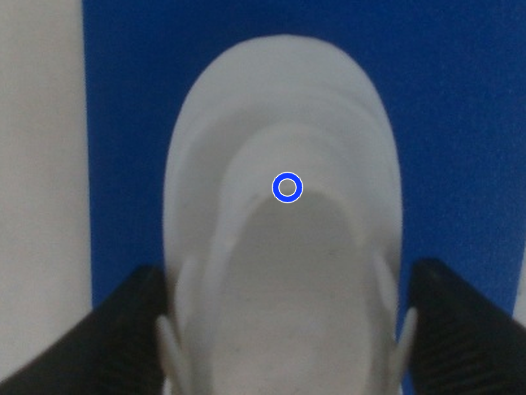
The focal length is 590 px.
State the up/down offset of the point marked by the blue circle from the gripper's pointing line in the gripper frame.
2.7 centimetres up

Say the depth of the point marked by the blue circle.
10.7 centimetres

